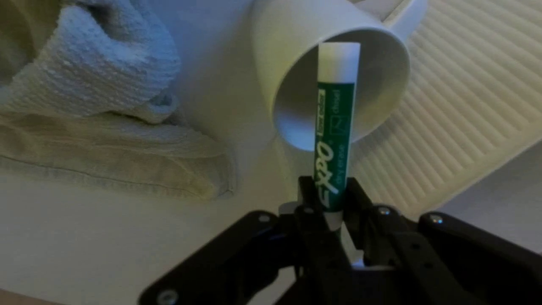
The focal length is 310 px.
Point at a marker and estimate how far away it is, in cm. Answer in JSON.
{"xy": [341, 57], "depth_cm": 12.8}
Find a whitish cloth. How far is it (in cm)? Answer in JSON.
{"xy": [93, 132], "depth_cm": 23.8}
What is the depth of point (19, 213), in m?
0.32
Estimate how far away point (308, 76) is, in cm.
20.6
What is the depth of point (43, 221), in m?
0.34
